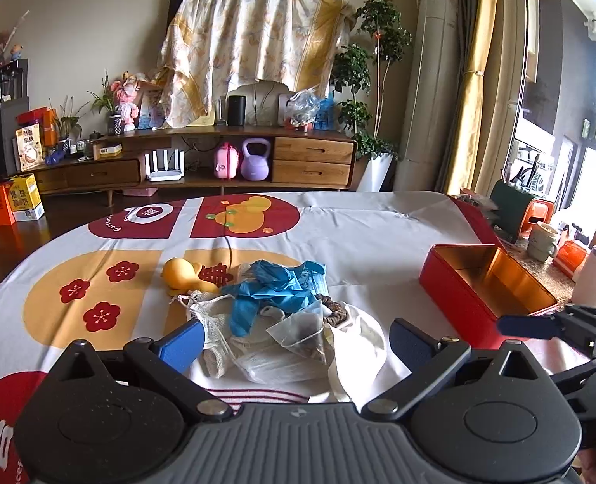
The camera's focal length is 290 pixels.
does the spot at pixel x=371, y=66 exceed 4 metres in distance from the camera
no
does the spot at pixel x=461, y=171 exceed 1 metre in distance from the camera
yes
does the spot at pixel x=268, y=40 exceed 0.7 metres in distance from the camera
yes
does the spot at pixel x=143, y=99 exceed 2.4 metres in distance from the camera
no
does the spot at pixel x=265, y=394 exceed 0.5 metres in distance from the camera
no
